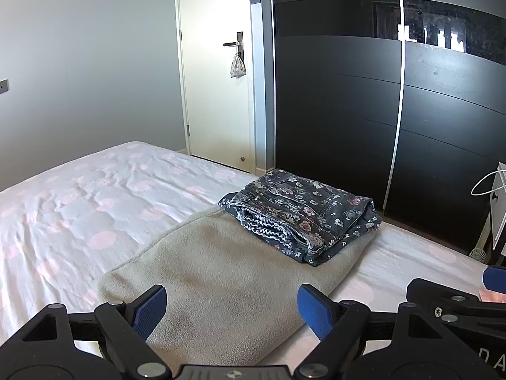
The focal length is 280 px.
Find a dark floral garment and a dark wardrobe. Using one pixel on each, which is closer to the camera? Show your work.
Dark floral garment: at (309, 219), depth: about 40.5 cm
Dark wardrobe: at (339, 30), depth: about 115.7 cm
Compare the depths: 40.5 < 115.7
Closer to the camera: dark floral garment
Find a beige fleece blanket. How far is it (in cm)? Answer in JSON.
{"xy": [230, 286], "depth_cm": 32.0}
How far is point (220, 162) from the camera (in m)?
2.28
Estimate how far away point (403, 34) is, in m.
0.91
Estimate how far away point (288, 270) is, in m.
0.35
